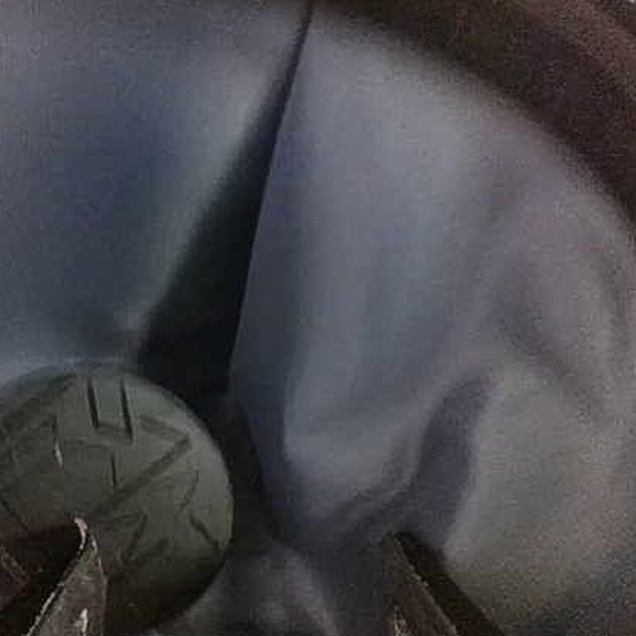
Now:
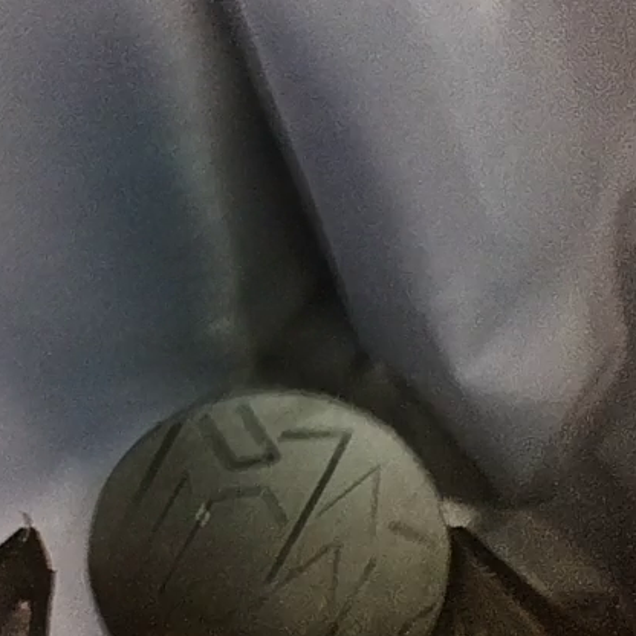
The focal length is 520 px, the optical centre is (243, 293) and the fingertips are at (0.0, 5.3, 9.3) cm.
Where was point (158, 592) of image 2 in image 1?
out of view
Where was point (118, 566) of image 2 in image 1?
out of view
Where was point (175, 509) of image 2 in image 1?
[35, 439]
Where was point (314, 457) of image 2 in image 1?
[155, 444]
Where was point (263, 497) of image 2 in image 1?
[106, 458]
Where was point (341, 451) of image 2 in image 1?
[177, 450]
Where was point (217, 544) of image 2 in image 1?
[57, 479]
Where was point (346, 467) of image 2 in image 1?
[177, 464]
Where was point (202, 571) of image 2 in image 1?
[37, 494]
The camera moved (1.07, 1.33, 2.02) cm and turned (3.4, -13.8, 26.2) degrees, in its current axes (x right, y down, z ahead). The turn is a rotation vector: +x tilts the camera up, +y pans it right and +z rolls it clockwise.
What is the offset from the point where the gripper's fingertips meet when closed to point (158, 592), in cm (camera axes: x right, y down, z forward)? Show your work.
Match in image 1: out of view, so can't triangulate
Estimated depth ≈ 7.8 cm
Right of the camera ≈ -1.5 cm
Down from the camera ≈ 5.1 cm
Offset = (right, down, depth) - fingertips = (-1.5, 5.1, 7.8) - (0.0, 5.3, 9.3) = (-1.5, -0.2, -1.5) cm
Would the fingertips close on that exact spot? yes
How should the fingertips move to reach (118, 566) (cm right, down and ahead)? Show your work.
Match in image 1: out of view, so can't triangulate
Estimated depth ≈ 7.9 cm
Right of the camera ≈ -2.1 cm
Down from the camera ≈ 4.7 cm
Offset = (right, down, depth) - fingertips = (-2.1, 4.7, 7.9) - (0.0, 5.3, 9.3) = (-2.1, -0.6, -1.4) cm
Would the fingertips close on that exact spot? maybe
